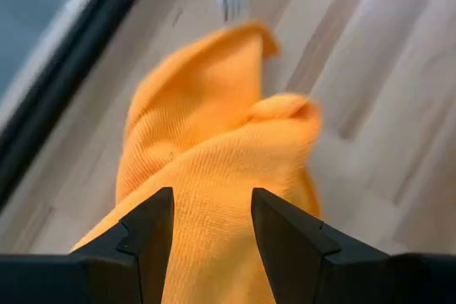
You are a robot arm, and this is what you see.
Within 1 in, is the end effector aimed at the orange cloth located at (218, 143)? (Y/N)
Y

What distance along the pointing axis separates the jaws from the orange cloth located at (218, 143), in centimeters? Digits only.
3.8

